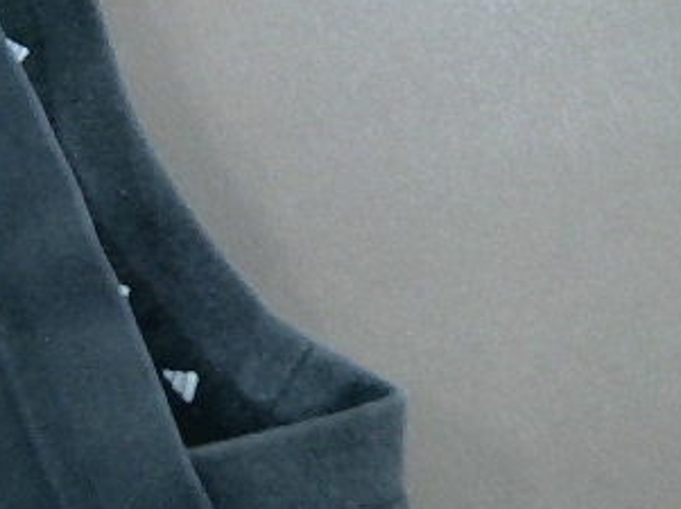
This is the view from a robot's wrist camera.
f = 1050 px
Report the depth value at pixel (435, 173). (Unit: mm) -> 187 millimeters
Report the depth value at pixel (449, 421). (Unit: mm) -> 172 millimeters
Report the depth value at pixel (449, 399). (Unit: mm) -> 173 millimeters
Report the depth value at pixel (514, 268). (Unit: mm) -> 180 millimeters
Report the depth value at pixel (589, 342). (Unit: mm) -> 175 millimeters
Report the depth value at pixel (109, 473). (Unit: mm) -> 152 millimeters
